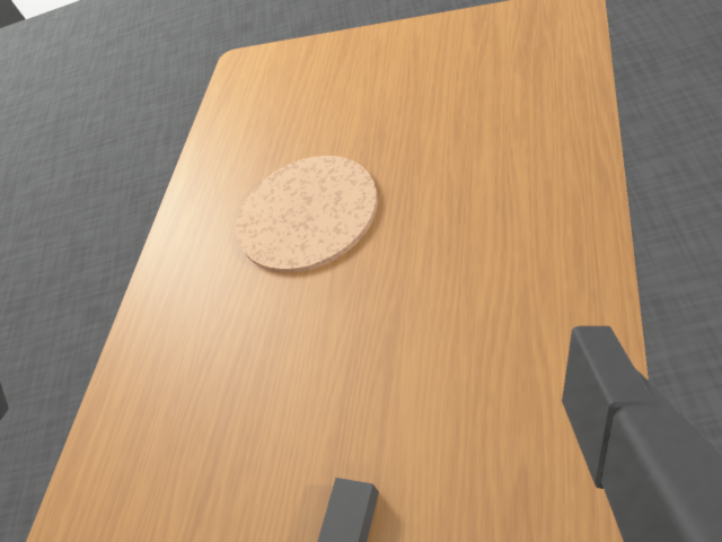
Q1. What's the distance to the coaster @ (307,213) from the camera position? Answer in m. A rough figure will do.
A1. Approx. 0.42 metres

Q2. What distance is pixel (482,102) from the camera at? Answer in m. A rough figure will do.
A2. Approx. 0.44 metres

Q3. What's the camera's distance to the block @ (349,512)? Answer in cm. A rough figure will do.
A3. Approx. 30 centimetres

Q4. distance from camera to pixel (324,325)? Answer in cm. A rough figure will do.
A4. Approx. 37 centimetres

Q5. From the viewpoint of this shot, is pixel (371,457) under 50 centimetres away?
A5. Yep

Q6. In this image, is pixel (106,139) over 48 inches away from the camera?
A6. Nope

